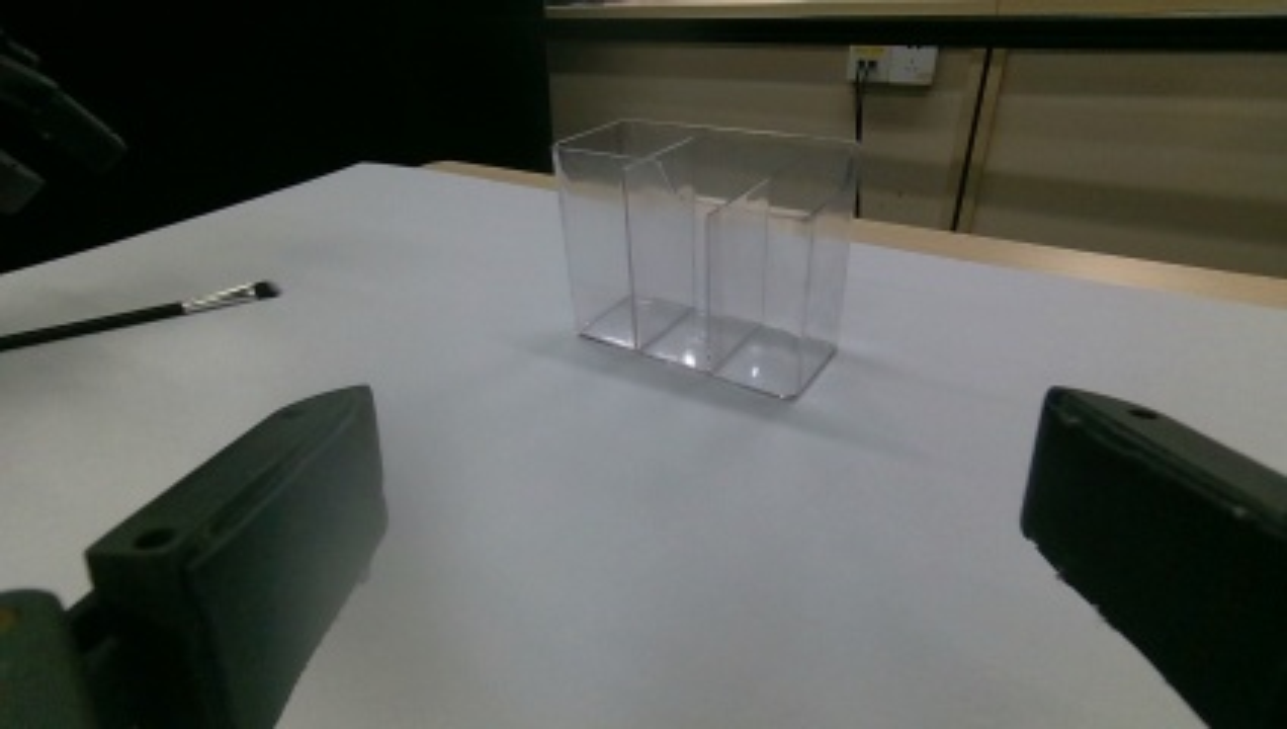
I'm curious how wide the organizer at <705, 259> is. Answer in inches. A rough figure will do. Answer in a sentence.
The width of the organizer at <705, 259> is 5 in.

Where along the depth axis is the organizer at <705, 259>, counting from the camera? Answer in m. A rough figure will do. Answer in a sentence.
The organizer at <705, 259> lies at roughly 0.28 m from the camera.

